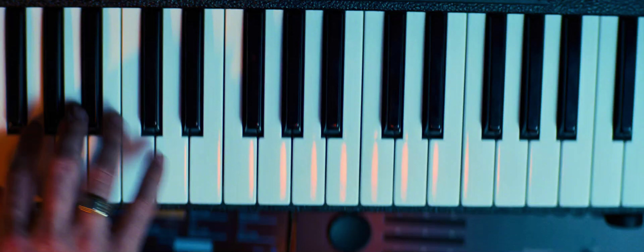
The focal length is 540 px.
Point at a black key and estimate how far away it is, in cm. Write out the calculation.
Location: (293, 74)
Opposite edges: (292, 136), (294, 9)
Size in pixels = sqrt((294 - 292)**2 + (136 - 9)**2) = 127 px
Actual size ~ 8.6 cm
Depth = focal length * actual size / size in pixels = 540 * 8.6 / 127 = 36.6 cm
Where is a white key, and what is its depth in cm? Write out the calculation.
Location: (351, 123)
Opposite edges: (340, 203), (357, 11)
Size in pixels = sqrt((357 - 340)**2 + (203 - 11)**2) = 193 px
Actual size ~ 13.5 cm
Depth = focal length * actual size / size in pixels = 540 * 13.5 / 193 = 37.8 cm
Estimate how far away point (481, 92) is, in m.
0.38
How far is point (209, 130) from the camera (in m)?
0.37
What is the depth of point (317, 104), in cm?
37.2
